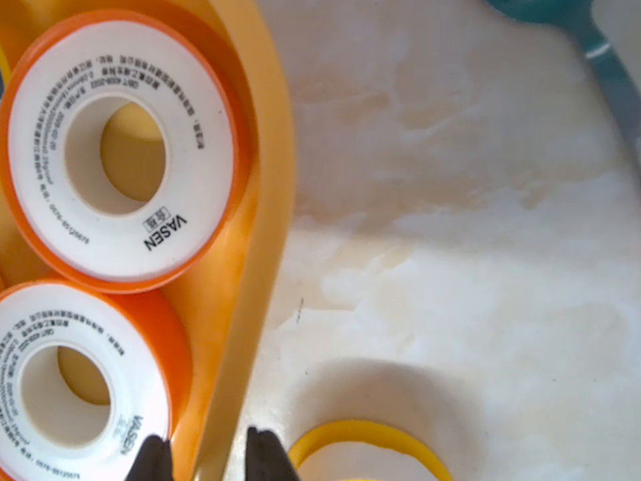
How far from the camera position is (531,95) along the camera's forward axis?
13.7 centimetres

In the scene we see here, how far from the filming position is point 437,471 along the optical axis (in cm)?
15.5

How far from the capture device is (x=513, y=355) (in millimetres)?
151

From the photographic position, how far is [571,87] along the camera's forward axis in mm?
136

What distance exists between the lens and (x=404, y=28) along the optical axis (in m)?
0.133

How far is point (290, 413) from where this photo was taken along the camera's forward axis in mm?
156

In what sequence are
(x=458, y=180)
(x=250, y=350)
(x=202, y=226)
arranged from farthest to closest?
1. (x=458, y=180)
2. (x=202, y=226)
3. (x=250, y=350)

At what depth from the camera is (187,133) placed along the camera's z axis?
110mm

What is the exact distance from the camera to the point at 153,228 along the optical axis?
0.380 ft

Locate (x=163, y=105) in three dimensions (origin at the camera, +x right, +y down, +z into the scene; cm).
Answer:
(-4.1, -3.3, 10.8)

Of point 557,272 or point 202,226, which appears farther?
point 557,272

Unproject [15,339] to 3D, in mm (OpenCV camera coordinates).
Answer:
(-93, 29, 122)

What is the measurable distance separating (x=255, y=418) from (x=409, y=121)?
10.2cm

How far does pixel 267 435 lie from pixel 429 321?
0.071 metres

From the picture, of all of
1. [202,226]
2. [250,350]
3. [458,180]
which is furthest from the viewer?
[458,180]

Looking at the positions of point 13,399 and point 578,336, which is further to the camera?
point 578,336

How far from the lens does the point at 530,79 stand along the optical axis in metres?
0.136

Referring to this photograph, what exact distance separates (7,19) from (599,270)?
0.615 ft

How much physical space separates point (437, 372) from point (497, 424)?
0.072 ft

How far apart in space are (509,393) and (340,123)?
0.089 metres

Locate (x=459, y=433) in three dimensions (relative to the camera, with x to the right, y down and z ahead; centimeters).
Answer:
(3.9, 5.4, 15.6)

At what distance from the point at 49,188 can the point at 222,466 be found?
0.276 ft

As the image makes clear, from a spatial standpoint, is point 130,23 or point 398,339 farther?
point 398,339
